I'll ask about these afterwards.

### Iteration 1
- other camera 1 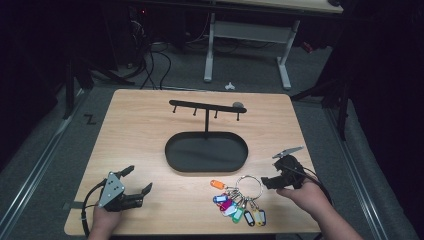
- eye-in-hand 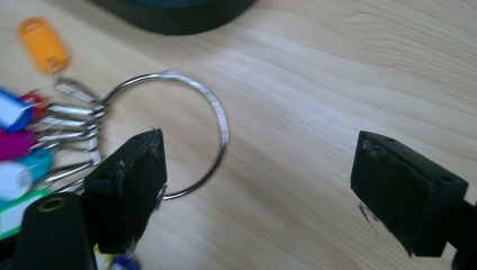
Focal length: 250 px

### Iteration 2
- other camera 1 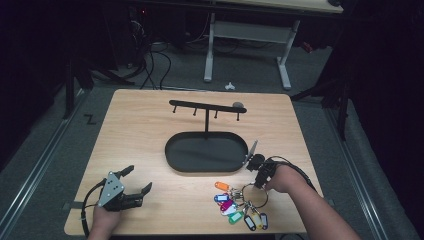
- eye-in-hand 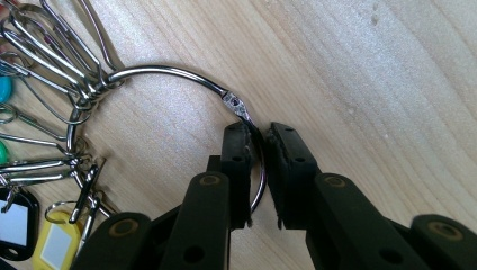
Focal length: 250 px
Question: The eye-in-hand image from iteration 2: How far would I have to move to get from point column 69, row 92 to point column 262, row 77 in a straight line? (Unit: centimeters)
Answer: About 8.4 centimeters

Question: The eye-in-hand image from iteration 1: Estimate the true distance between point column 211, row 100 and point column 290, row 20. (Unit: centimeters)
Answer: About 8.5 centimeters

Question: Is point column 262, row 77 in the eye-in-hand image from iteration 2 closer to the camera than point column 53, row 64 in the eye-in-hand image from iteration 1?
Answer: Yes

